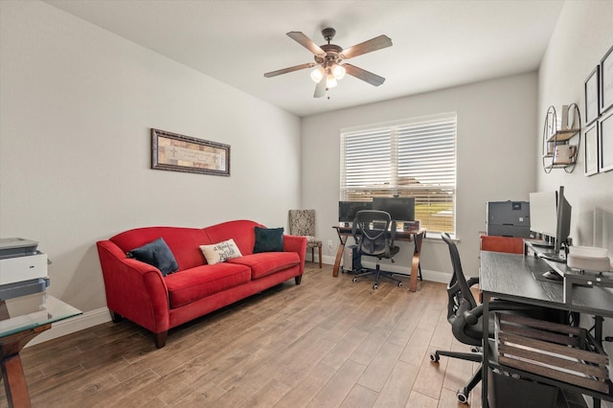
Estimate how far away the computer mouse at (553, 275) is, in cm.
153.9
